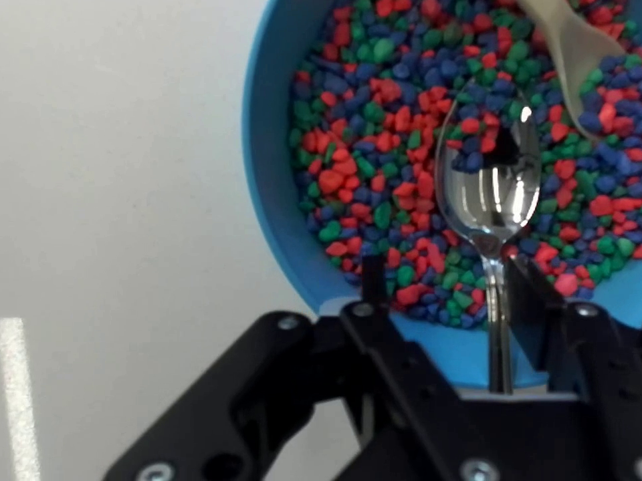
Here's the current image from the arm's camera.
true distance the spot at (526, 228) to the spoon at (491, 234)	0.018 metres
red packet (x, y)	Not in this picture
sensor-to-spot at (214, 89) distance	0.217 metres
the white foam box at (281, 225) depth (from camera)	No white foam box in this image
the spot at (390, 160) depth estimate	0.181 metres
